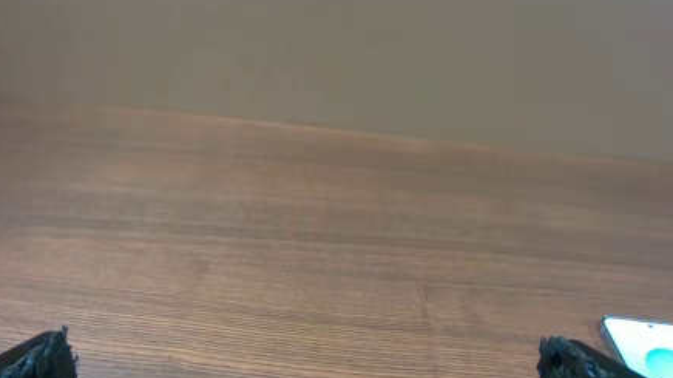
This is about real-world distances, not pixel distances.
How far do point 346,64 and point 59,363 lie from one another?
1.757ft

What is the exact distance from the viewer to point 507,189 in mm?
536

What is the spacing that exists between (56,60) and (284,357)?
19.33 inches

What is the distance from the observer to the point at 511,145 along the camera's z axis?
638 mm

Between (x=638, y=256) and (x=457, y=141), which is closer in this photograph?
(x=638, y=256)

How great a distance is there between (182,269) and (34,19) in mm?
403

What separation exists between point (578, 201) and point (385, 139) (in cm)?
22.3

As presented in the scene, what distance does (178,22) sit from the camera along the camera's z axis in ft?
1.860

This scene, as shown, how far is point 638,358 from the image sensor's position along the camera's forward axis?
0.334 meters

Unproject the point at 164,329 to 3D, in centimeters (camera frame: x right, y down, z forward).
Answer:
(-11.2, 9.1, 32.0)

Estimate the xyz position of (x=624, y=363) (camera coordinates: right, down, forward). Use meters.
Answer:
(0.188, 0.114, 0.332)

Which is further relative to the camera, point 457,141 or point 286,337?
point 457,141

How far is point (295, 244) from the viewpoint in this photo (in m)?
0.413

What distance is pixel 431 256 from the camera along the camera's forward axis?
1.375 ft

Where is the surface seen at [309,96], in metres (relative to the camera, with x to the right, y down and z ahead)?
(-0.034, -0.113, 0.611)

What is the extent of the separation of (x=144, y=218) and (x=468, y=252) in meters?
0.279

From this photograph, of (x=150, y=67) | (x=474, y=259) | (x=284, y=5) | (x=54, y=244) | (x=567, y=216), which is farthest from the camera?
(x=150, y=67)

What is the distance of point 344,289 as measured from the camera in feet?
1.224

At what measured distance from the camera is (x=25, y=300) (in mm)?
326

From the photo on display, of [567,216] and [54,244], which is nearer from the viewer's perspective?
[54,244]

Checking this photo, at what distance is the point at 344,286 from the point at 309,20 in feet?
1.067

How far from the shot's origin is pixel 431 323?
0.353 meters

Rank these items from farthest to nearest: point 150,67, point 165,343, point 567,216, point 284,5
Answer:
point 150,67, point 284,5, point 567,216, point 165,343
